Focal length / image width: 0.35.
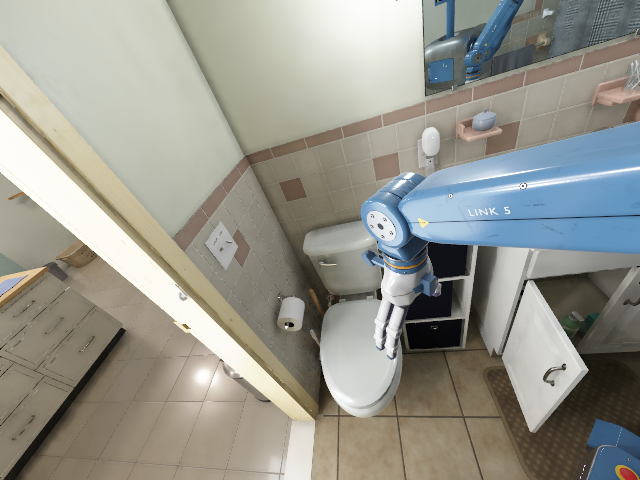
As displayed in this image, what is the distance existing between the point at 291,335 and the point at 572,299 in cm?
144.0

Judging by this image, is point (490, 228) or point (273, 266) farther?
point (273, 266)

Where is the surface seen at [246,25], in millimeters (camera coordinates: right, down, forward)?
(-233, -679, 766)

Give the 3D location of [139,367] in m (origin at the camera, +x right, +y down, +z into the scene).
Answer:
(-1.424, 1.006, 1.909)

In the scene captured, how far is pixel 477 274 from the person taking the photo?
123.5 centimetres

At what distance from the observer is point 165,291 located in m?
0.628

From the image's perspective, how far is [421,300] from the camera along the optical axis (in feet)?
3.622

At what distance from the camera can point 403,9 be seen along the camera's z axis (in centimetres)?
71.2

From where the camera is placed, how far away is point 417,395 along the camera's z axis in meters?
1.229

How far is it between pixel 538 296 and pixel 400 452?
90.3cm

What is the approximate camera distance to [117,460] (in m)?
1.426

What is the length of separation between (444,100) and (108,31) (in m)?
0.959

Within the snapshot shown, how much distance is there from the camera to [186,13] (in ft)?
2.491

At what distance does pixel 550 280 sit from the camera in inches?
53.07

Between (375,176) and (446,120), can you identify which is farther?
(375,176)

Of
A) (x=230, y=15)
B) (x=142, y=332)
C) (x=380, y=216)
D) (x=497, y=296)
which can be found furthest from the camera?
(x=142, y=332)

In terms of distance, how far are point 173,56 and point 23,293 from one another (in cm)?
204.1

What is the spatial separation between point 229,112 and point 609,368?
1.969m

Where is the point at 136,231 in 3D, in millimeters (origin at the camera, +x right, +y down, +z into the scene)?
(-395, -18, 521)

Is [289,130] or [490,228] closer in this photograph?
[490,228]

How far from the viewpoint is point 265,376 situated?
941mm

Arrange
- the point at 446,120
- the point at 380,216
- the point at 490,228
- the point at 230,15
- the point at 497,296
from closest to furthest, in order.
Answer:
the point at 490,228 → the point at 380,216 → the point at 230,15 → the point at 446,120 → the point at 497,296

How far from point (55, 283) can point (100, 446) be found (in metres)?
1.180
